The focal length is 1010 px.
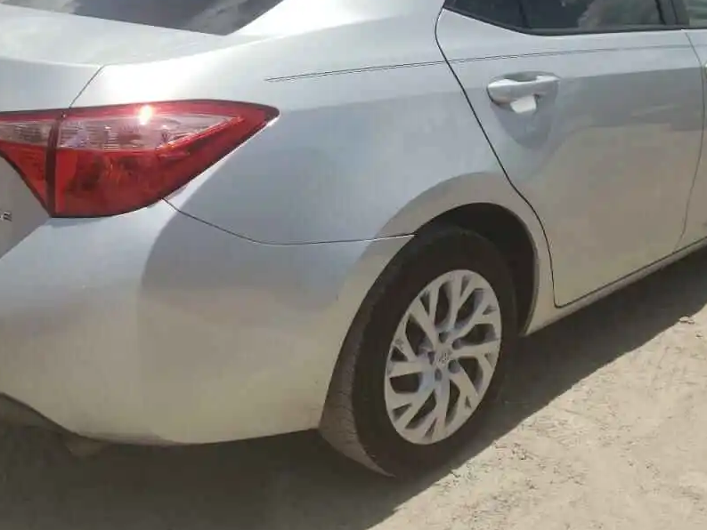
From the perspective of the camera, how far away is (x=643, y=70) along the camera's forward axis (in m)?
3.21

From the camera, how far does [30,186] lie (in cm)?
218

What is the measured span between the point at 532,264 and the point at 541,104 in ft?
1.58

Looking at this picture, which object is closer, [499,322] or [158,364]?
[158,364]

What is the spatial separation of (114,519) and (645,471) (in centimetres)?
148

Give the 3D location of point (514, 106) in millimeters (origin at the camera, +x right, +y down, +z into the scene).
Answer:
(446, -440, 2776)

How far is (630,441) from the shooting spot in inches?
120

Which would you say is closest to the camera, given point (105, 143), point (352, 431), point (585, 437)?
point (105, 143)

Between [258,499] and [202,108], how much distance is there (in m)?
1.17

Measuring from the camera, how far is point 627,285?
138 inches

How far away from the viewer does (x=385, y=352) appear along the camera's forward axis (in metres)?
2.57

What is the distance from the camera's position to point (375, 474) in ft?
9.46

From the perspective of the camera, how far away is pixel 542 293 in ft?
10.1

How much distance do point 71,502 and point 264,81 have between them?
4.35ft

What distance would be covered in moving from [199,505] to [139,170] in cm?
109

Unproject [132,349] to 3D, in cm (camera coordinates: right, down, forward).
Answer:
(-47, 18, 217)

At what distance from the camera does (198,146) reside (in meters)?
2.15

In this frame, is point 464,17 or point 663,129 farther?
point 663,129

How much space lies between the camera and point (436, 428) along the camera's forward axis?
2.83 m

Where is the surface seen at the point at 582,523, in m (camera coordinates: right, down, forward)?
(0.61, 0.68, 2.68)

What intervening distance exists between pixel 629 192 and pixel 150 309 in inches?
69.2

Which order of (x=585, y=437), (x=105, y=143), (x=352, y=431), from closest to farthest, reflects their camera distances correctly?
1. (x=105, y=143)
2. (x=352, y=431)
3. (x=585, y=437)

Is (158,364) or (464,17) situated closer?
(158,364)
